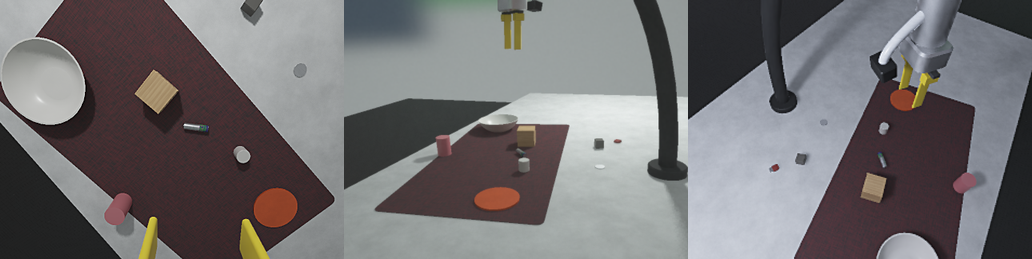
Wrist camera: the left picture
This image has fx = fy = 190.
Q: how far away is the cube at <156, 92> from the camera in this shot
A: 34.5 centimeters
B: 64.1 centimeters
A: A
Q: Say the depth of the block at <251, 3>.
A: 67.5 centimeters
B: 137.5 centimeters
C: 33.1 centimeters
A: C
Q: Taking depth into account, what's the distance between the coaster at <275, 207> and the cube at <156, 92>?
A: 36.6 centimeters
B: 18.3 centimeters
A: A
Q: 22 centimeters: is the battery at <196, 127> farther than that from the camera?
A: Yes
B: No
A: A
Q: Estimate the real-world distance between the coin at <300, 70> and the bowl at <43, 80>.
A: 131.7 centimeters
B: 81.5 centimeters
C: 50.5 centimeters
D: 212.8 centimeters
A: C
